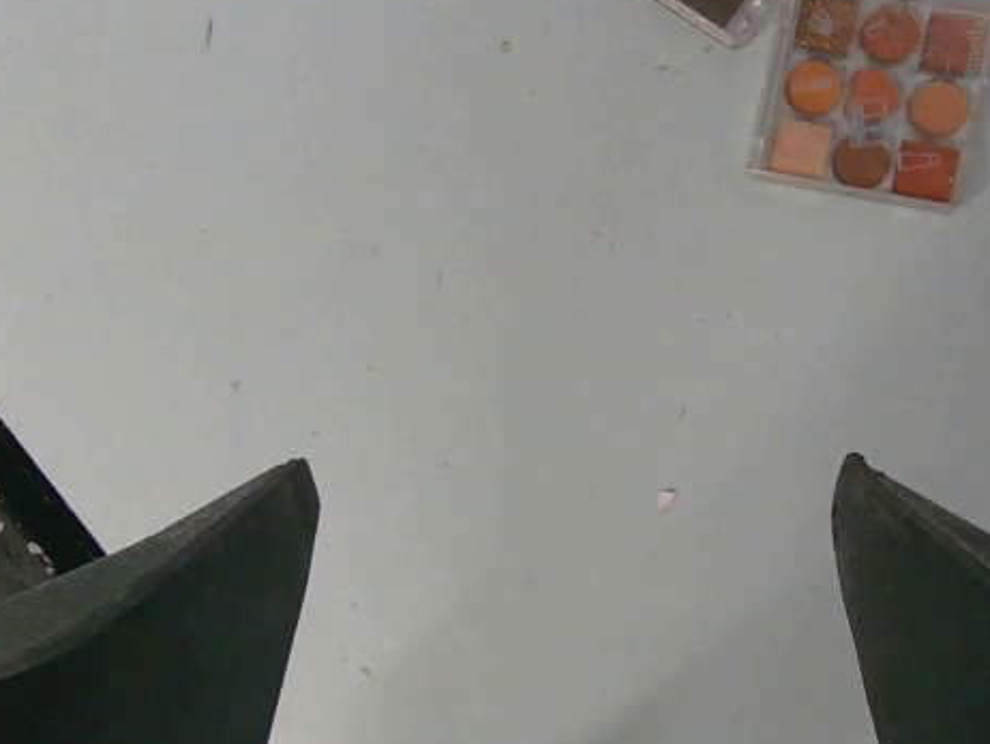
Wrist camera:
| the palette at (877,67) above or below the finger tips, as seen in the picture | Above. |
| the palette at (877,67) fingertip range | 223 millimeters. |
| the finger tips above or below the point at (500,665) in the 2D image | Above. |
